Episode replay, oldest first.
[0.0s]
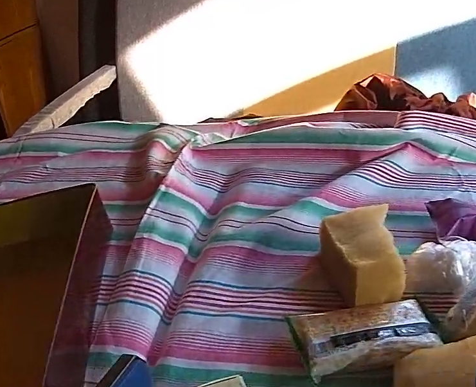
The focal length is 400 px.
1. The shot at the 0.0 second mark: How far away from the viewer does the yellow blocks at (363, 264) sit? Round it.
0.25 m.
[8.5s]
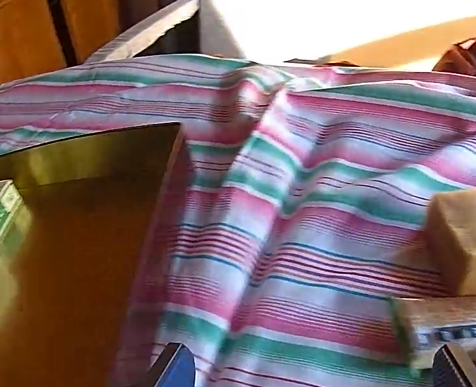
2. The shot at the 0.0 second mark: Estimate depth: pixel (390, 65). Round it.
0.88 m.
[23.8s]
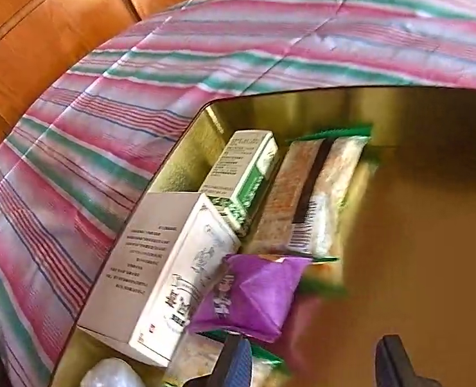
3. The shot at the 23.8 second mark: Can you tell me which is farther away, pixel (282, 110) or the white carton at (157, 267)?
Pixel (282, 110).
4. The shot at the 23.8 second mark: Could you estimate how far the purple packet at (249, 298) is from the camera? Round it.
0.18 m.
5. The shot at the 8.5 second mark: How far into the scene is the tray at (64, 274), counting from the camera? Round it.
0.32 m.
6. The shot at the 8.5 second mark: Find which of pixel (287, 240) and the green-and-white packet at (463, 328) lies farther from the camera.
Pixel (287, 240).
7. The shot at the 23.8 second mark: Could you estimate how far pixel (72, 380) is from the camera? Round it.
0.20 m.
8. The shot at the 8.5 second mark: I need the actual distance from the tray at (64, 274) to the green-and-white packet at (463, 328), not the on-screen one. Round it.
0.31 m.
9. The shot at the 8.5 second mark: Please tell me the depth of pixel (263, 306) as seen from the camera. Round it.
0.25 m.
